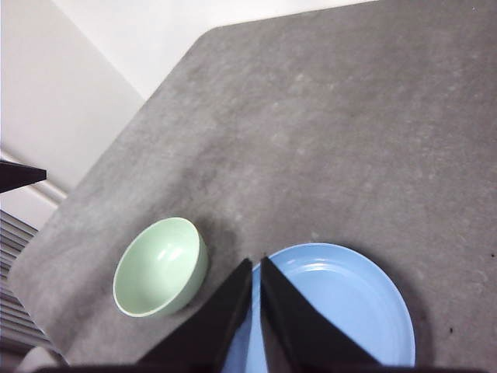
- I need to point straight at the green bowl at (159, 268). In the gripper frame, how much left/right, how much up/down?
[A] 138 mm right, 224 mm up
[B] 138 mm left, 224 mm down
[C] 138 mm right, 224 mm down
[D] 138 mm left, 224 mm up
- B
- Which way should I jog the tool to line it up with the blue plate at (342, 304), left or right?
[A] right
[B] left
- A
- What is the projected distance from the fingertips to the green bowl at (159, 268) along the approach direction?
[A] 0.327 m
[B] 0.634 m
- A
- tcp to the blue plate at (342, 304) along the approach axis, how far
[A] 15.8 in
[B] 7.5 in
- B
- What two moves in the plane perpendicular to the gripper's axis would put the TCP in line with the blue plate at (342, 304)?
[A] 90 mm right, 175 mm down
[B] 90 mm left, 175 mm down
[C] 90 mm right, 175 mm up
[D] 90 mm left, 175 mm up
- A
